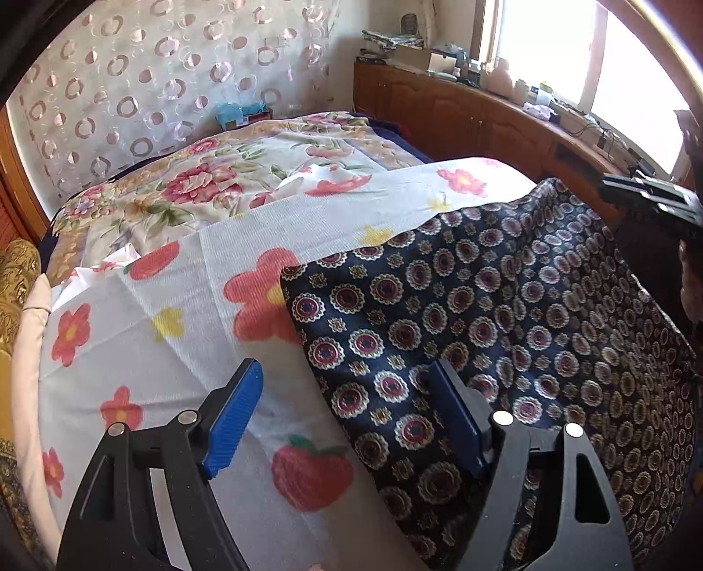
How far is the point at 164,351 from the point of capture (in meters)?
0.12

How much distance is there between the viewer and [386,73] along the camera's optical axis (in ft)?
4.12

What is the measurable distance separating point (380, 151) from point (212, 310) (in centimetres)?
88.6

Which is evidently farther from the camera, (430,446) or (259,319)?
(259,319)

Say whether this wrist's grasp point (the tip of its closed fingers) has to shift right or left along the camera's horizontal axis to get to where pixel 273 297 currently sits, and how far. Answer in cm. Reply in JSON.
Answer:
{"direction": "left", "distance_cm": 4.0}

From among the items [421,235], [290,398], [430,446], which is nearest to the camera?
[430,446]

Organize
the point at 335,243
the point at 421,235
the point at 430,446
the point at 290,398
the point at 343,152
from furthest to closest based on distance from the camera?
the point at 343,152 → the point at 335,243 → the point at 421,235 → the point at 290,398 → the point at 430,446

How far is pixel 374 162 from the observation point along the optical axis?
2.569 feet

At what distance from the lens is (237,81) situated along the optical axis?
119.8 cm

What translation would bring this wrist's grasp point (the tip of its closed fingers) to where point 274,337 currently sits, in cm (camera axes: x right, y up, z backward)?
(-3.6, 1.3, -0.4)

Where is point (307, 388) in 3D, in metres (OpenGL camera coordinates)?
(-0.017, -0.043, -0.119)

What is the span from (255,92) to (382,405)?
1902 millimetres

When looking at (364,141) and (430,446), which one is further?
(364,141)

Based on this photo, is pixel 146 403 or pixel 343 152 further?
pixel 343 152

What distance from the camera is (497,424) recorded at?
0.216 ft

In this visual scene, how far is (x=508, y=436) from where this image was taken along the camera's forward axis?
0.197 feet

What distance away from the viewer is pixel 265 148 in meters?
0.84

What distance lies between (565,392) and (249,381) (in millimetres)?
157

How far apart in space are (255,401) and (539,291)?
16.4 cm

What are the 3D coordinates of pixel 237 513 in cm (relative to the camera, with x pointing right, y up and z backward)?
(-4.6, -9.3, -8.1)

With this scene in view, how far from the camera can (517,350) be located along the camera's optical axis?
12.1 cm

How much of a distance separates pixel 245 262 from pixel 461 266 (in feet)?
0.42

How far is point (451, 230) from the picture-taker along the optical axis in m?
0.14

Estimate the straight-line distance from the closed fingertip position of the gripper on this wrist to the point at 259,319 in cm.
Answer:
5.1

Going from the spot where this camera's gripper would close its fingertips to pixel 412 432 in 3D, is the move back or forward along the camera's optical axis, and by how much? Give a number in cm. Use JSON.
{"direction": "back", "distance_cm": 3.6}

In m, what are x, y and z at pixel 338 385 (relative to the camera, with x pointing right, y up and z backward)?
(-0.003, -0.037, -0.107)

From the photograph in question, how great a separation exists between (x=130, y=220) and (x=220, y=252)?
0.74 metres
